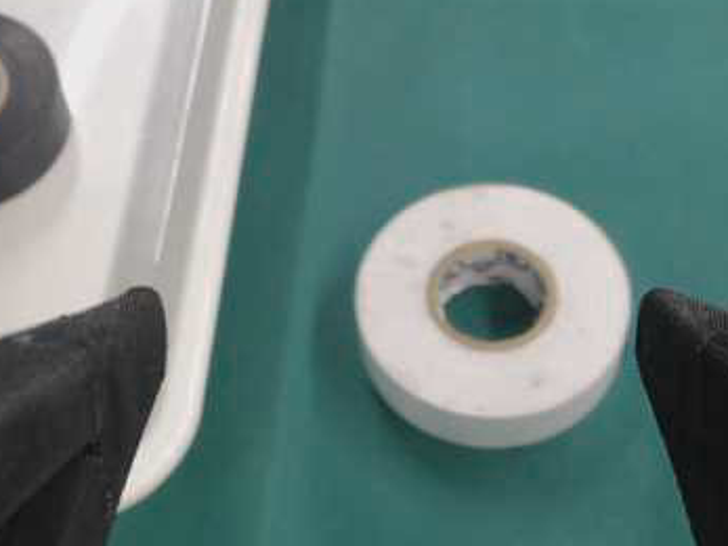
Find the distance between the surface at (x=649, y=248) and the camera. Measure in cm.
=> It's roughly 40 centimeters from the lens.
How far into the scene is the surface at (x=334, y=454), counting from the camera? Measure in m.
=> I'd estimate 0.37 meters.
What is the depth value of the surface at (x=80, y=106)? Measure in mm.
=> About 436 millimeters.
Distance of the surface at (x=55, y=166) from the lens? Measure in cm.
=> Around 42 centimeters.
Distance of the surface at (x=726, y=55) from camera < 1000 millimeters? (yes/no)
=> Yes.
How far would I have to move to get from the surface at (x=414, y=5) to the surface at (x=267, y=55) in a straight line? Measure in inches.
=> About 2 inches.
